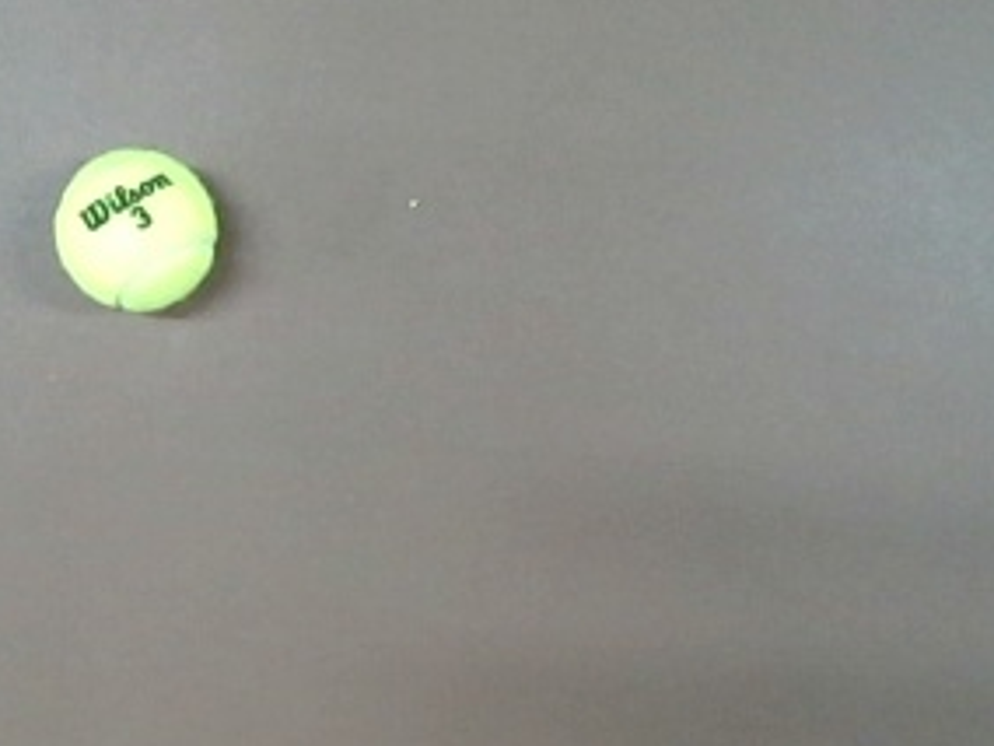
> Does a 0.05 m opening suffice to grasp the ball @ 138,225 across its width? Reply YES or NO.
NO
